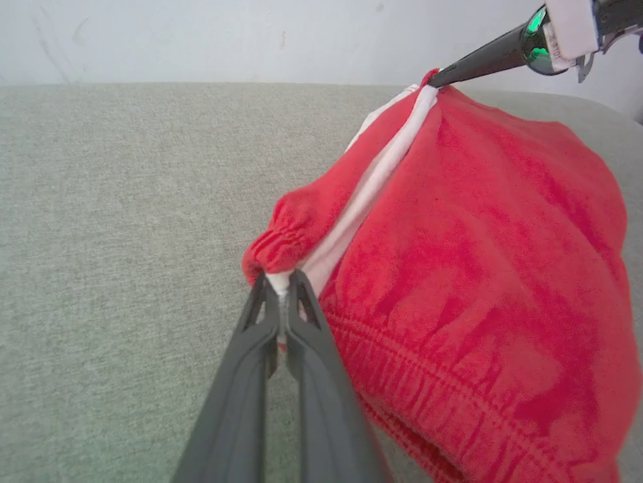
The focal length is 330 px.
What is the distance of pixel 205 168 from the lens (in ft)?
0.614

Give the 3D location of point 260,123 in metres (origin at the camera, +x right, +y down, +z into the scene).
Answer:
(-0.044, -0.085, 0.237)

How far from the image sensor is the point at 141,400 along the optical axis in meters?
0.104

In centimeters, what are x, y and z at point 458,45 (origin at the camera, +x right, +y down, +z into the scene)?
(20.9, -29.9, 51.3)

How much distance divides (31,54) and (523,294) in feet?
1.601

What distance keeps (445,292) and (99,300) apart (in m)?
0.138

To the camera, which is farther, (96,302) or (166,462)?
(96,302)

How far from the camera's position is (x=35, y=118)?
19.3cm

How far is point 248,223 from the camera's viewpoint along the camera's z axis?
165 millimetres

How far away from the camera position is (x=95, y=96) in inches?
8.77

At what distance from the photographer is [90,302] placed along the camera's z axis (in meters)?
0.120

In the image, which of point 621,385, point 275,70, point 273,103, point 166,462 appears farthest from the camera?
point 275,70

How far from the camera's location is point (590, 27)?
0.201m

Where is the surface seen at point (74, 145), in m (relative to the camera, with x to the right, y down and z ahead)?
(-0.145, -0.056, 0.180)

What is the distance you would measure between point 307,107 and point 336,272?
188 millimetres

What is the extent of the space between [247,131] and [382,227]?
0.128m

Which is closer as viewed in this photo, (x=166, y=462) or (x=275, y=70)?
(x=166, y=462)

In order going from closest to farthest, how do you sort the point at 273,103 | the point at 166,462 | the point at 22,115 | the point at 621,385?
the point at 166,462 → the point at 621,385 → the point at 22,115 → the point at 273,103

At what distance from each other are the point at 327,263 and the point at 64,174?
0.147 metres

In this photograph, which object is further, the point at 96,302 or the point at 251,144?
the point at 251,144

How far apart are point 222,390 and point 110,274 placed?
97 mm

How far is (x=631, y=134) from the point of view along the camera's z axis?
439 mm

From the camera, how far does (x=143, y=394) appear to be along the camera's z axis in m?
0.105
